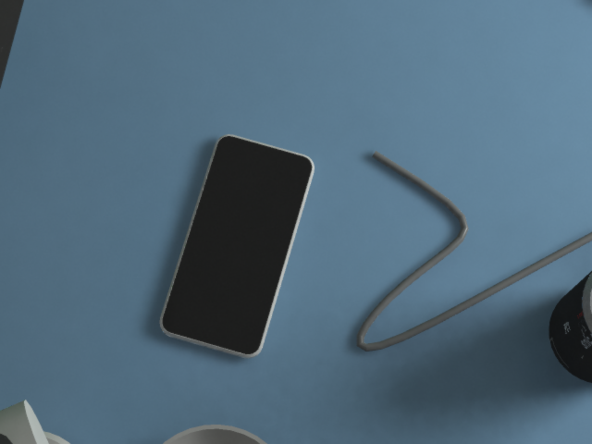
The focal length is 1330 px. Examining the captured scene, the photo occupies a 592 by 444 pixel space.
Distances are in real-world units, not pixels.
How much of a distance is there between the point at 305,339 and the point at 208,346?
0.07 metres

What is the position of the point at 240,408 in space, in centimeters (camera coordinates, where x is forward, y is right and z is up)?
(95.2, -4.0, -13.4)

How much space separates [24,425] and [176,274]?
0.25m

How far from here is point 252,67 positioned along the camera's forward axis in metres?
1.02

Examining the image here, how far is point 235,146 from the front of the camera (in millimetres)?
996

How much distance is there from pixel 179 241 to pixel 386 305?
159 millimetres

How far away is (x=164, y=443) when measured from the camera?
91.8cm

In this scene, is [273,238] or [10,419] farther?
[273,238]

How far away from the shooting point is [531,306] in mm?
980

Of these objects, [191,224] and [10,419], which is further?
[191,224]

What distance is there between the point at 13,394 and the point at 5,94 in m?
0.23

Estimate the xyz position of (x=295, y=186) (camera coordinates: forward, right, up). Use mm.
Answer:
(989, 0, 27)

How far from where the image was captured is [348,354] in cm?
96.5

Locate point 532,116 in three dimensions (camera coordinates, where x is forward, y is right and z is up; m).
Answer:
(1.019, 0.181, 0.081)

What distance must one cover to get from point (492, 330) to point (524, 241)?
2.85 inches

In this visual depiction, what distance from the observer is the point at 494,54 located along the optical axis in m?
1.03

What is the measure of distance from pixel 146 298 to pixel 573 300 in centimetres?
30.6

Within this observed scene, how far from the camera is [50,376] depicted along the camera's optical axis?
0.95 metres

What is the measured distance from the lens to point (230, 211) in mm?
982

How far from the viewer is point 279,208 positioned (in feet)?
3.23
